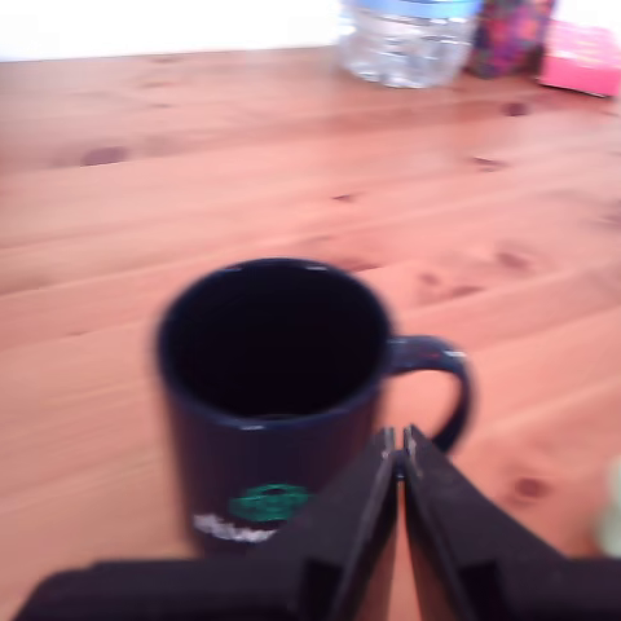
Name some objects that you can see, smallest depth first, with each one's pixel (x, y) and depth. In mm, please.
dark blue mug: [273, 371]; 257 mm
clear jar: [391, 43]; 606 mm
dark multicolored container: [511, 34]; 667 mm

